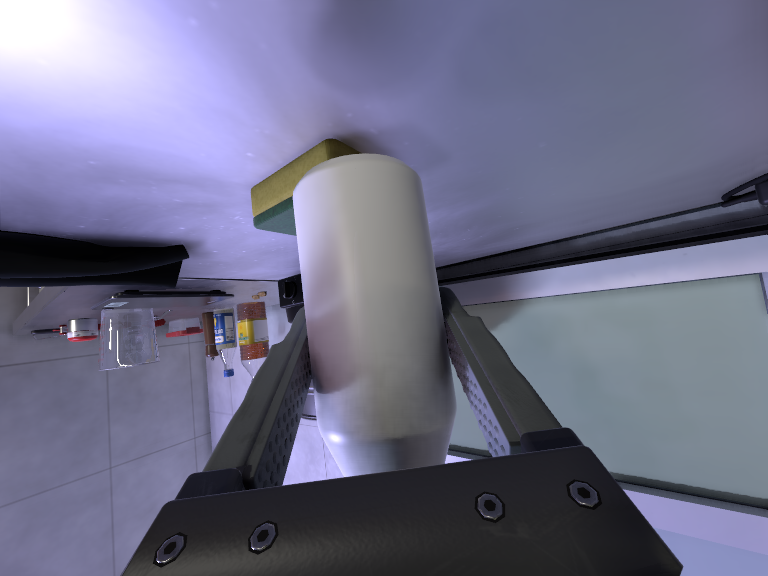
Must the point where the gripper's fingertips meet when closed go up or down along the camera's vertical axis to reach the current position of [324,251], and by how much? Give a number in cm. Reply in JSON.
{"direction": "up", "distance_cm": 2.6}

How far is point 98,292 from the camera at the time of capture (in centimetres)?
54.7

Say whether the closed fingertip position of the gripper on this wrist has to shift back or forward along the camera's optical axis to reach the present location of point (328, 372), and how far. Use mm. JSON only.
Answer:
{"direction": "back", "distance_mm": 55}

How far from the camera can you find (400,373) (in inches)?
4.21

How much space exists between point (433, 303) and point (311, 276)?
0.161ft

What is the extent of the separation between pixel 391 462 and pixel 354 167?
4.20 inches

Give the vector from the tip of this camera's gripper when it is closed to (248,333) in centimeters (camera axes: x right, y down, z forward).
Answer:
(-41.9, 13.0, 79.0)

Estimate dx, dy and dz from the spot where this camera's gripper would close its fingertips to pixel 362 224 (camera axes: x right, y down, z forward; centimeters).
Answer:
(-0.4, -3.5, -5.6)

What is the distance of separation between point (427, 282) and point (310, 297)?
0.05m

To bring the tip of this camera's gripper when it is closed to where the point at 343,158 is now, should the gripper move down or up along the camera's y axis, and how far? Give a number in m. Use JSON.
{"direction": "up", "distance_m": 0.062}

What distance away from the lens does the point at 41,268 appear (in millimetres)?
278

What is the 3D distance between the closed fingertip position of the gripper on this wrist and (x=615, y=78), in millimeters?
184

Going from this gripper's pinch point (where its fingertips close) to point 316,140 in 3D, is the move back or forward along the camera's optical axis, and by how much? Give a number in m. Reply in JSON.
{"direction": "forward", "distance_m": 0.022}

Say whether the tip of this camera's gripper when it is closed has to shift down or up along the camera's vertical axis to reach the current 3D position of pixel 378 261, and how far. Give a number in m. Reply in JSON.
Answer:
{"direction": "up", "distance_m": 0.022}

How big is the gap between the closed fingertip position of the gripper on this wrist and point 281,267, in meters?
0.41

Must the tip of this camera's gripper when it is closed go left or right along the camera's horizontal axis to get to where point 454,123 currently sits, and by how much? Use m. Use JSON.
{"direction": "right", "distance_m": 0.048}

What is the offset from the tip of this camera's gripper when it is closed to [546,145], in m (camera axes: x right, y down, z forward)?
(0.128, -0.121, 0.066)

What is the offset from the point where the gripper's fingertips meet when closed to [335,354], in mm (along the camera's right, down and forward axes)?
(-13, 12, -57)

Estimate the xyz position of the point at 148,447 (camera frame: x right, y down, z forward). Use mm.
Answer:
(-1008, 682, 1312)

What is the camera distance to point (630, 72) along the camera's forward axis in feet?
0.55
